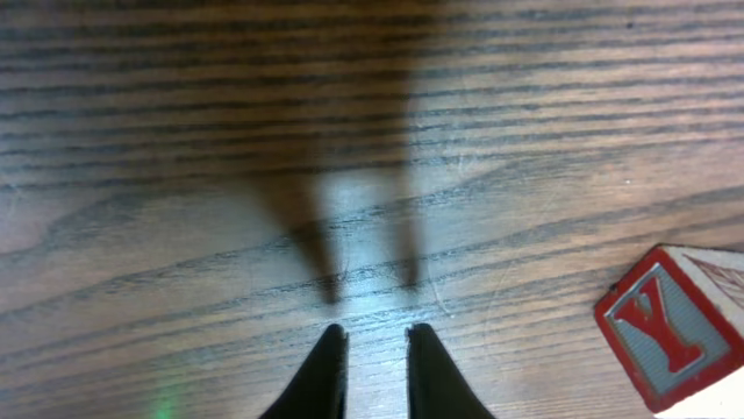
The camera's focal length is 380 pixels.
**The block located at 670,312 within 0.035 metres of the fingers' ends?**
no

